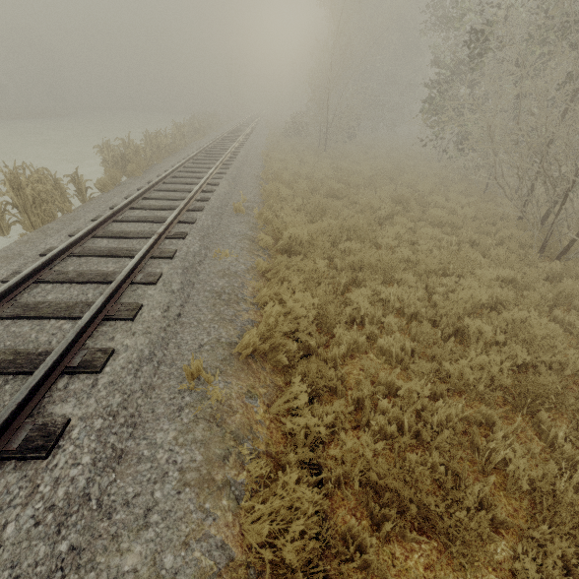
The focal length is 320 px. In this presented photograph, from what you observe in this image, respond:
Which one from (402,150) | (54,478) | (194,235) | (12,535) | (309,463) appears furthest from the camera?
(402,150)

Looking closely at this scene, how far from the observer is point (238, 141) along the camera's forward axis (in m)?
21.5

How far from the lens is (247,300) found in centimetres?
553

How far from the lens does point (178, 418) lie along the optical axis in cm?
339

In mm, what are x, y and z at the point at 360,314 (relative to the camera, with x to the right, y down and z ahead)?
(1259, 433, 5572)

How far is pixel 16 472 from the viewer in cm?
272

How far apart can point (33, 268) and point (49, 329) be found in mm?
1614

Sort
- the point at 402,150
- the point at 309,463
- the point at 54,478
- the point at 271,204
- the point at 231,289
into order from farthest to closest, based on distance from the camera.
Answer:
1. the point at 402,150
2. the point at 271,204
3. the point at 231,289
4. the point at 309,463
5. the point at 54,478

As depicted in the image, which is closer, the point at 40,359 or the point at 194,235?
the point at 40,359

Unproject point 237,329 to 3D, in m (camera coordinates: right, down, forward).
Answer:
(-0.78, 0.60, 4.80)

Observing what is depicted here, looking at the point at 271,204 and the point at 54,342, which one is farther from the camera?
the point at 271,204

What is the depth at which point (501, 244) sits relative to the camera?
29.4 ft

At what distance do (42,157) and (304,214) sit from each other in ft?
62.7

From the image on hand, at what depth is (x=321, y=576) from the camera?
262 cm

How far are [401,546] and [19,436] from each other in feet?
12.0

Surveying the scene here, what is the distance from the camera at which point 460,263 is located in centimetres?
720

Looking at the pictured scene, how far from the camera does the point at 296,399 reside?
4.12m

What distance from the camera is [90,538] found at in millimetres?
2492

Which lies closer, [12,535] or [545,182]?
[12,535]

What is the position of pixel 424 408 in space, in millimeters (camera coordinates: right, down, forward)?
(1745, 1521, 4116)
